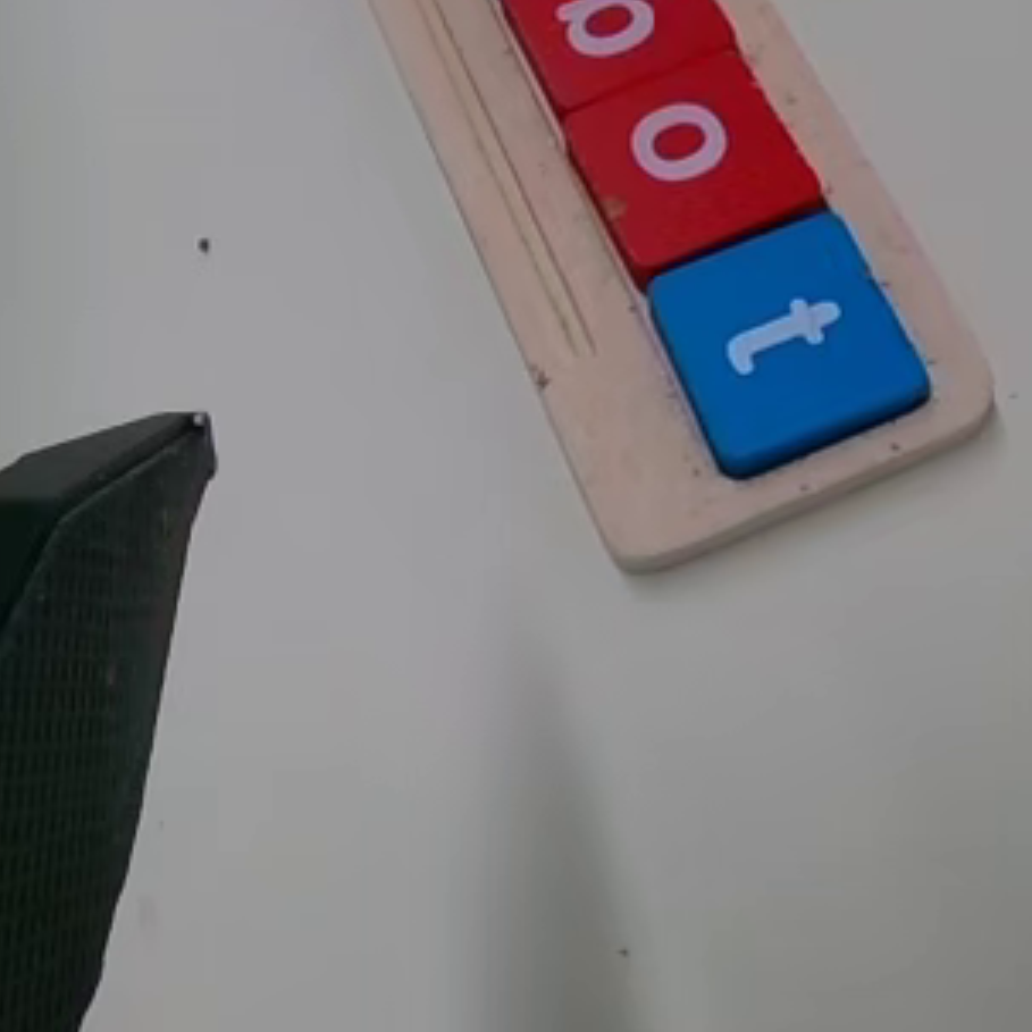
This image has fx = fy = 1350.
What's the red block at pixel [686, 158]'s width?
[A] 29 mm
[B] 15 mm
A
